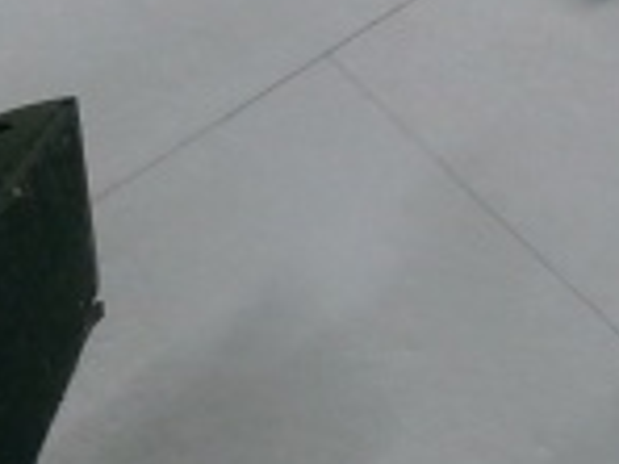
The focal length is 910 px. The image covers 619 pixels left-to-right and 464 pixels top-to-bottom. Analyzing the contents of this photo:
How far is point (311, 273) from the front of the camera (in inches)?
5.54

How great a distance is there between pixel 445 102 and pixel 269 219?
3.9 cm

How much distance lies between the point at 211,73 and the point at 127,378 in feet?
0.186

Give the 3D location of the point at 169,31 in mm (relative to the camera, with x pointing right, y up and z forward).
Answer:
(-25, 36, 162)

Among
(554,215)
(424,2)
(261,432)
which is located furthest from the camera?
(424,2)

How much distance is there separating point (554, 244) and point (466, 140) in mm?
24

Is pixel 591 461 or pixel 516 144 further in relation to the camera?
pixel 516 144

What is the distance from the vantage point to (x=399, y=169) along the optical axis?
15.1 cm

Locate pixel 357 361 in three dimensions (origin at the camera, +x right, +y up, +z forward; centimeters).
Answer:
(0.7, -1.9, 13.4)

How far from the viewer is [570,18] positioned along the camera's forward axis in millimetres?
169

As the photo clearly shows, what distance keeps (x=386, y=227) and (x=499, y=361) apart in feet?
0.091

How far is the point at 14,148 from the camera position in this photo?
95 millimetres

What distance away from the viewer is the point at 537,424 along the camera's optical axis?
0.430 feet

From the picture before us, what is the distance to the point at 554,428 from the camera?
0.131m

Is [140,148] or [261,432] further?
[140,148]

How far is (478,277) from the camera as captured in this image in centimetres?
14.2

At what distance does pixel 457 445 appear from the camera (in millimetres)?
129

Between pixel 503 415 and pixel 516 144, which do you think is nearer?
pixel 503 415

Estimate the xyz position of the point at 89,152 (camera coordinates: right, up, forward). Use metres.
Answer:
(-0.036, 0.013, 0.149)

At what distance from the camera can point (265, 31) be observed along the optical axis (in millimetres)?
164

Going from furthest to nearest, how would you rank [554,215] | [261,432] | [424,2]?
[424,2]
[554,215]
[261,432]

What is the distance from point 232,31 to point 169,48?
12mm

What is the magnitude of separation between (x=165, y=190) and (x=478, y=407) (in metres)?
0.060
